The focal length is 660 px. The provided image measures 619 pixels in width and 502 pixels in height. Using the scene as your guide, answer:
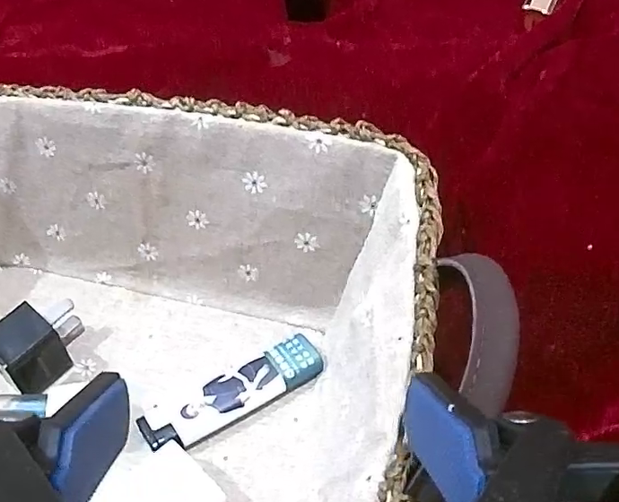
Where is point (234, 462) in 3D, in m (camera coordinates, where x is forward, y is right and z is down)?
(0.253, -0.028, 0.082)

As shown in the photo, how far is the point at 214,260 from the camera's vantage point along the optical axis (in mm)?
285

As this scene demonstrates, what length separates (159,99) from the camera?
0.844 ft

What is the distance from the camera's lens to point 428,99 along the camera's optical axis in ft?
0.88

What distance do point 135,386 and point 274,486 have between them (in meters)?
0.07

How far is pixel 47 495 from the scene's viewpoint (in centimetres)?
7.1

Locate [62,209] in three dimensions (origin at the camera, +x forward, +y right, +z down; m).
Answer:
(0.286, -0.109, -0.018)

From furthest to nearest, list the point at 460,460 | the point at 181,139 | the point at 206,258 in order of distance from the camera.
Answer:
the point at 206,258 → the point at 181,139 → the point at 460,460

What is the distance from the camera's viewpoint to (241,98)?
275 mm

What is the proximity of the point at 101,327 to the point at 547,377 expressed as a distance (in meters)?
0.19

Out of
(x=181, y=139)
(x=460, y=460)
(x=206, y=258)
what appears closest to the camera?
(x=460, y=460)

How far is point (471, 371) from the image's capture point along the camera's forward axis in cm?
15.8

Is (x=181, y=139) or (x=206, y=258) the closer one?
(x=181, y=139)

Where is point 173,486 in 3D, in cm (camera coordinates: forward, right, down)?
(24.0, -5.0, 8.9)

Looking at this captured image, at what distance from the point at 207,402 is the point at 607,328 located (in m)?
0.15

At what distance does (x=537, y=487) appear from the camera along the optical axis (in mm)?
76

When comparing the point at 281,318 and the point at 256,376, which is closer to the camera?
the point at 256,376

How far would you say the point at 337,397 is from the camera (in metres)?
0.24

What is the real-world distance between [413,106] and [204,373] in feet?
0.46

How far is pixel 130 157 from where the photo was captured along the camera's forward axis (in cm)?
26.3

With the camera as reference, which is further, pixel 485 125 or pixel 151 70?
pixel 151 70

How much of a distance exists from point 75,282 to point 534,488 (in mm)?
269

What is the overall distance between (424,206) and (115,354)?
148 mm
